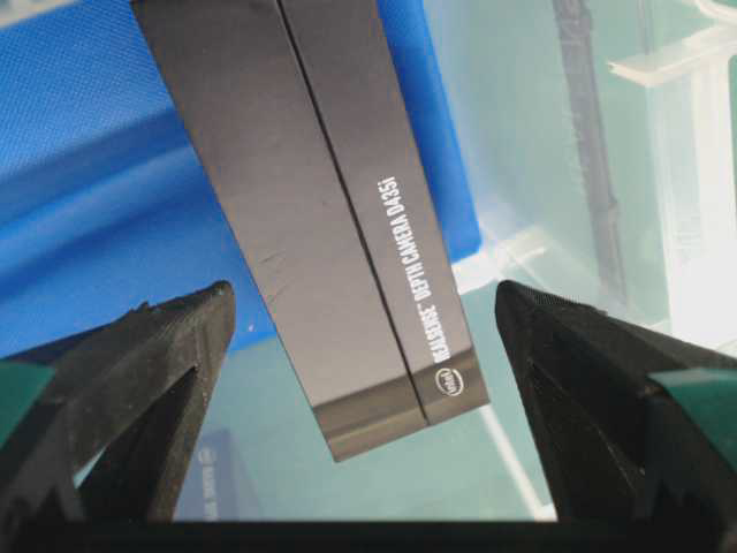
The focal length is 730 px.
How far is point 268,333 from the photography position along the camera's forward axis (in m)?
0.30

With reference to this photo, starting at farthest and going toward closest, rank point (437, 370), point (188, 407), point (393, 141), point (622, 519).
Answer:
point (437, 370), point (393, 141), point (188, 407), point (622, 519)

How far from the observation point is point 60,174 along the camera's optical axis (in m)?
0.26

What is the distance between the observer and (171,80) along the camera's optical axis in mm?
156

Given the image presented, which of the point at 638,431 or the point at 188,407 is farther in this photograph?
the point at 188,407

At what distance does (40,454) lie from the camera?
0.09 metres

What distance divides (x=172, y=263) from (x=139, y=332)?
0.17 metres

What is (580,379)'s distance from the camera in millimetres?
113

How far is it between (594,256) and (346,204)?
3.77 inches

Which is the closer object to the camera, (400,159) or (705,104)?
(705,104)

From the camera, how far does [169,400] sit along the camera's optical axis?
0.461 feet

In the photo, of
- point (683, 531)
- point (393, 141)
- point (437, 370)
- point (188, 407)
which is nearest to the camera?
point (683, 531)

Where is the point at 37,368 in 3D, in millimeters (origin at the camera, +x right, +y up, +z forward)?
(-45, -14, 104)

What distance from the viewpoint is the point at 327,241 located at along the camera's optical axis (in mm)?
184

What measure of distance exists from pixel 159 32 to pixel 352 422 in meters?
0.12

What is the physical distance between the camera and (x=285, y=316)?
0.627ft

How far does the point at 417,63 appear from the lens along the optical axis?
250 mm

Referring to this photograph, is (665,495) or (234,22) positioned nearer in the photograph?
(665,495)

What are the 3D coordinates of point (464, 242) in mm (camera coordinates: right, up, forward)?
(43, 12, 289)

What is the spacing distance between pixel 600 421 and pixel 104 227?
21.6cm

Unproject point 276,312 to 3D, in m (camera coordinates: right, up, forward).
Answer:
(-0.021, -0.011, 0.190)

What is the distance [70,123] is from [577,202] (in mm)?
168
